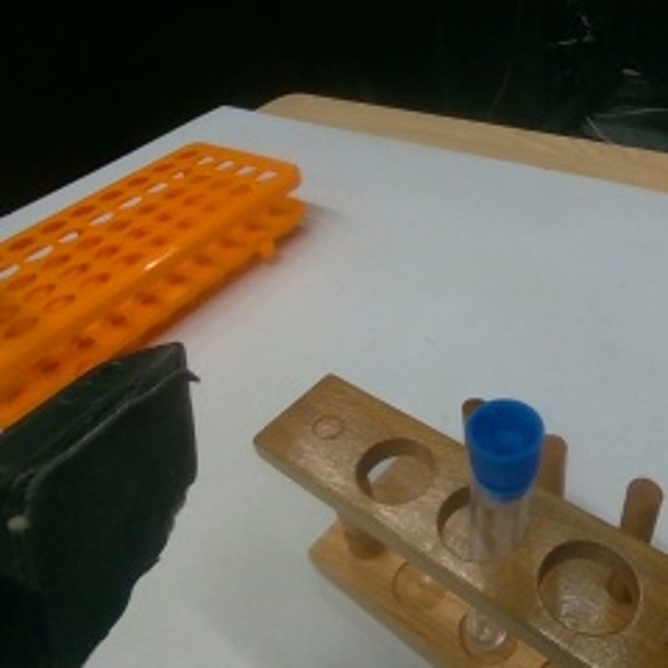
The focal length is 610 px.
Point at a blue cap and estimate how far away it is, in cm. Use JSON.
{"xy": [502, 430], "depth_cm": 13.3}
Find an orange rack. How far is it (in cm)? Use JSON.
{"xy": [84, 285], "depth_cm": 34.3}
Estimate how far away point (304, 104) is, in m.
0.695
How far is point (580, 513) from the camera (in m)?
0.155
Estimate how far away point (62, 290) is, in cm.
33.8
